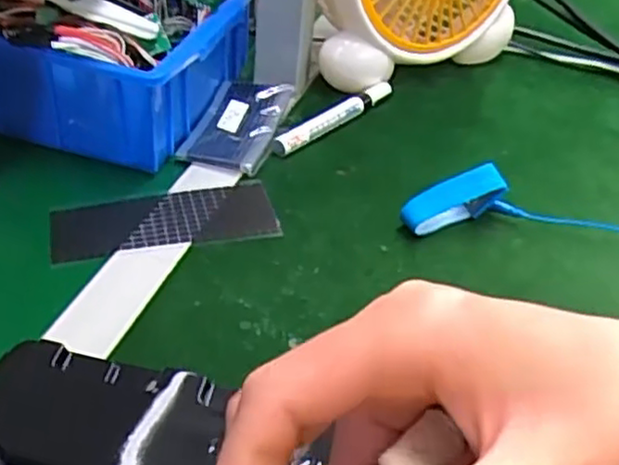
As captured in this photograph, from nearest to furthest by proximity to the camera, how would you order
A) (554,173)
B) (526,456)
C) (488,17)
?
(526,456) < (554,173) < (488,17)

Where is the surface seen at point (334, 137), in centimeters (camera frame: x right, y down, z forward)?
(1.9, -7.6, 55.9)

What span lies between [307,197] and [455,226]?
0.347 ft

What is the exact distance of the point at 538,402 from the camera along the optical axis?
167mm

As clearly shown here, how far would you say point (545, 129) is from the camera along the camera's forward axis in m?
0.605

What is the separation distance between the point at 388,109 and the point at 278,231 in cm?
18.6

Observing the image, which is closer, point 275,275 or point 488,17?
point 275,275

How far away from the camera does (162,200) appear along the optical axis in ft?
1.574

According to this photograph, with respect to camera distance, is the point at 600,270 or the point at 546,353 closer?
the point at 546,353

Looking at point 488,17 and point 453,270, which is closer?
point 453,270

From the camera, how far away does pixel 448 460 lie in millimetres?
183

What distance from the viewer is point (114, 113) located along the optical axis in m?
0.488

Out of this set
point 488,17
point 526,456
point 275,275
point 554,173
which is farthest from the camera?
point 488,17

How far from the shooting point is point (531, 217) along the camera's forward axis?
48.7 cm

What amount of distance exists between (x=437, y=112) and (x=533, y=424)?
18.32 inches

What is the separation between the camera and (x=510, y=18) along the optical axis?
2.230 ft

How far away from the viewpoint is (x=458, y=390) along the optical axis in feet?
0.558

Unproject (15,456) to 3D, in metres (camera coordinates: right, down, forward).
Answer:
(-0.107, 0.081, 0.252)

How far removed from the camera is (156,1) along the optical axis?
0.567 meters

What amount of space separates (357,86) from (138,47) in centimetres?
20.0

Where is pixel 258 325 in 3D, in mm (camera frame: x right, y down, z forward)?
(-30, 54, 407)

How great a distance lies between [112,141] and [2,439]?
0.954 feet

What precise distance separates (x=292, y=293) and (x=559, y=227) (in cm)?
19.3
